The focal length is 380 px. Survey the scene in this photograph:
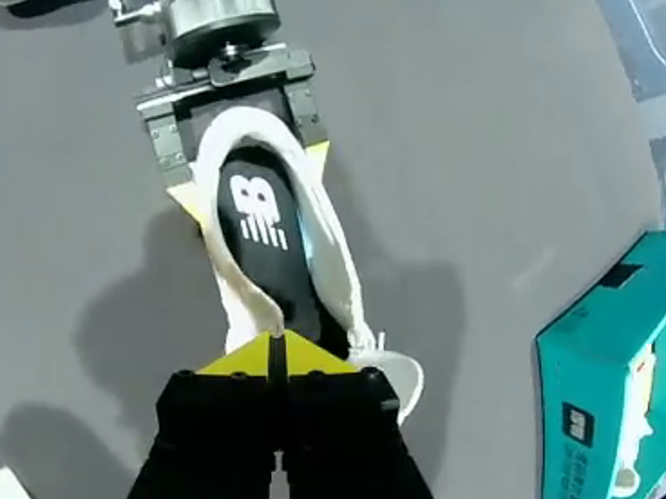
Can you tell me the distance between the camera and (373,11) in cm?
32.4

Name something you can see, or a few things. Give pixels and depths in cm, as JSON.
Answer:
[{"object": "insole", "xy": [257, 216], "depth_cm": 27.1}]

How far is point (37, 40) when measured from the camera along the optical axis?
0.795ft

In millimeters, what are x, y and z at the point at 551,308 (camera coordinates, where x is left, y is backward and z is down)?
(-260, -402, 77)

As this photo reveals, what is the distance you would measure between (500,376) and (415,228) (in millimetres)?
206

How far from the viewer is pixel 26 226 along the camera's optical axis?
0.851 feet

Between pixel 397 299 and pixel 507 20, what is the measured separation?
1.135 feet

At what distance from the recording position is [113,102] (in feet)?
0.892

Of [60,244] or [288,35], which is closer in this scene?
[60,244]

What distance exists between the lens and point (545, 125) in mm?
385

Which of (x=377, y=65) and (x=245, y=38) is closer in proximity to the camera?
(x=245, y=38)

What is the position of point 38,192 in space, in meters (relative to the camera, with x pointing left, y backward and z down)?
(0.254, -0.260, -0.042)

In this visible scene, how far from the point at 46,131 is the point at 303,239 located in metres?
0.248

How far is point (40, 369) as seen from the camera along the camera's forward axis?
0.887 feet

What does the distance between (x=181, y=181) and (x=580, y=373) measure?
1.390ft

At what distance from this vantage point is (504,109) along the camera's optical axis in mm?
367

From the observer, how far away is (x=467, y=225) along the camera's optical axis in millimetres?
363

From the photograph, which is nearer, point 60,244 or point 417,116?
point 60,244
